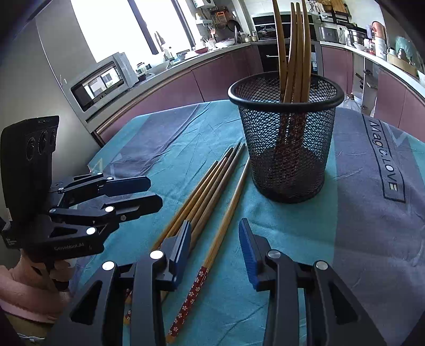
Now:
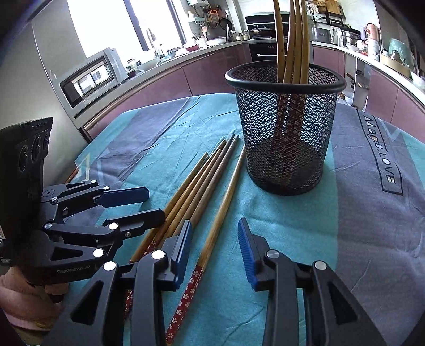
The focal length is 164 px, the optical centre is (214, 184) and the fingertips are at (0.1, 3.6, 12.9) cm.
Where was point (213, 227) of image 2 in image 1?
[218, 232]
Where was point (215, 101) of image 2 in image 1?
[223, 108]
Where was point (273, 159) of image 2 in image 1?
[275, 170]
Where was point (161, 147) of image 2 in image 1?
[172, 154]
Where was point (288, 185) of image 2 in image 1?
[289, 194]
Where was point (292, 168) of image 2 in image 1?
[294, 178]
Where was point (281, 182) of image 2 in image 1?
[283, 191]
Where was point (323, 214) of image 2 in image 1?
[322, 221]
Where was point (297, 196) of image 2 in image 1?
[299, 203]
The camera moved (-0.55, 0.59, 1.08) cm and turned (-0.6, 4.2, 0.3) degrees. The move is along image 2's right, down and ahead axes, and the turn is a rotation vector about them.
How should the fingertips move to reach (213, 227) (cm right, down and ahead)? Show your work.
Same point in image 1: (218, 232)
Lens distortion: small
Corrected for the turn = (218, 232) rotated by (0.6, -4.2, -0.3) degrees = (206, 230)
Parallax in x = 206 - 213 = -7 px, too small to triangulate
Estimated depth: about 13.0 cm
Right of the camera = (x - centre x) * depth / focal length = (213 - 214) * 13.0 / 164 = -0.1 cm
Down from the camera = (y - centre y) * depth / focal length = (227 - 184) * 13.0 / 164 = 3.4 cm
From the fingertips = (right, down, depth) - fingertips = (-0.1, 3.4, 13.0) - (0.1, 3.6, 12.9) = (-0.2, -0.2, 0.1) cm
Between the fingers? yes
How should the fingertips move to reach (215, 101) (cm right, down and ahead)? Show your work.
Same point in image 1: (223, 108)
Lens distortion: small
Corrected for the turn = (223, 108) rotated by (0.6, -4.2, -0.3) degrees = (211, 106)
Parallax in y = 106 - 101 = 5 px, too small to triangulate
Estimated depth: about 28.6 cm
Right of the camera: about 0.1 cm
Down from the camera: about -15.9 cm
From the fingertips = (right, down, depth) - fingertips = (0.1, -15.9, 28.6) - (0.1, 3.6, 12.9) = (0.0, -19.5, 15.7) cm
Between the fingers? no
